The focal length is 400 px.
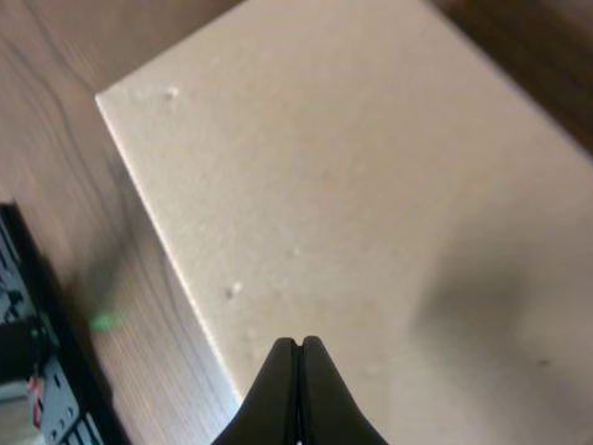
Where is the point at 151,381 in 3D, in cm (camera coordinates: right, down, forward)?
(-13.3, 14.5, 36.5)

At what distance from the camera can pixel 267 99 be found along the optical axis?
0.542 feet

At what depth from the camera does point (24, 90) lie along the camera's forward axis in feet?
1.684

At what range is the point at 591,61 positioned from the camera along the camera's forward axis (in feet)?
0.684

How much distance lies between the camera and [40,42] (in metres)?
0.499

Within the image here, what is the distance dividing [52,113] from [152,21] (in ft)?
0.609

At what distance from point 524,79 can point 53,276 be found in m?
0.491

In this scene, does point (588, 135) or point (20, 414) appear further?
point (20, 414)

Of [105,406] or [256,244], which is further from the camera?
[105,406]

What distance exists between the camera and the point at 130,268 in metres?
0.388

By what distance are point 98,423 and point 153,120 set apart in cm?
33.5

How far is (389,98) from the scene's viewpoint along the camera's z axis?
15.4cm

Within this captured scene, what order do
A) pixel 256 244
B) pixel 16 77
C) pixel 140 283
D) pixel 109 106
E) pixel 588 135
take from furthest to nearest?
pixel 16 77, pixel 140 283, pixel 588 135, pixel 109 106, pixel 256 244

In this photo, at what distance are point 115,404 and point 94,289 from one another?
0.381 ft

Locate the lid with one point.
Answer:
(398, 186)

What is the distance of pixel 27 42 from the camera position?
516mm

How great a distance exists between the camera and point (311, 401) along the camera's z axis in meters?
0.066

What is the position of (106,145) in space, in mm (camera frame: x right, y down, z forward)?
(-198, -80, 415)
